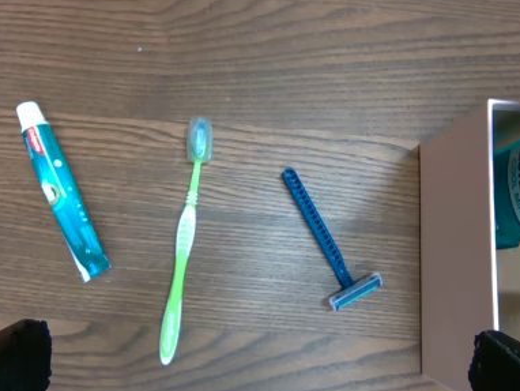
Give the horizontal offset in the image from the fingertips to the toothbrush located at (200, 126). Tell me briefly. -> Best guess: 4.4 cm to the left.
What's the camera depth reading for the toothbrush? Tell me briefly. -> About 33.9 cm.
